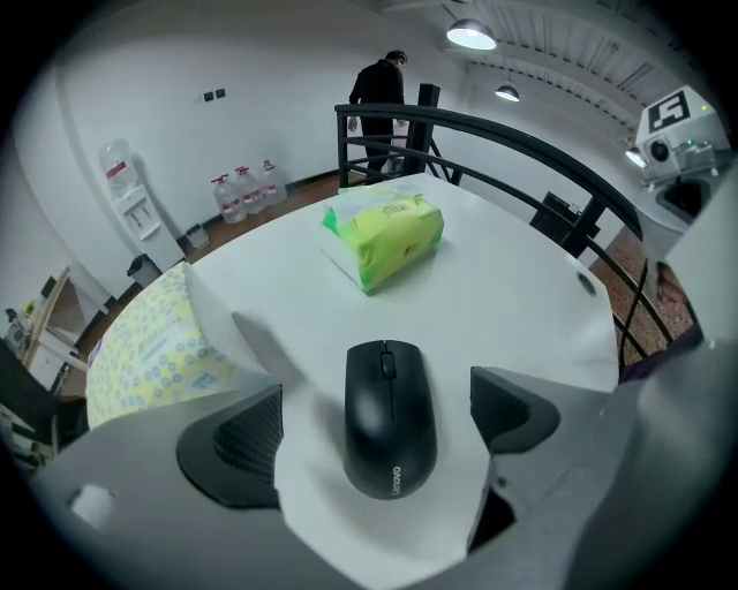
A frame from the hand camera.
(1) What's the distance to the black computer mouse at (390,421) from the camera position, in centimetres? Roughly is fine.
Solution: 9 centimetres
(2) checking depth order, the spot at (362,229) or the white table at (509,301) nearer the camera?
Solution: The spot at (362,229)
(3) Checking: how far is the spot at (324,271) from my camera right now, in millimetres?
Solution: 199 millimetres
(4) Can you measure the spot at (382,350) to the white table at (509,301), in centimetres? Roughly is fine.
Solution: 18 centimetres
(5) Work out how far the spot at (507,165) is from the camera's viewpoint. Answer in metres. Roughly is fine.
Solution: 1.99 metres
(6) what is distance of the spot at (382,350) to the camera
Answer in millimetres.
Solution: 121 millimetres
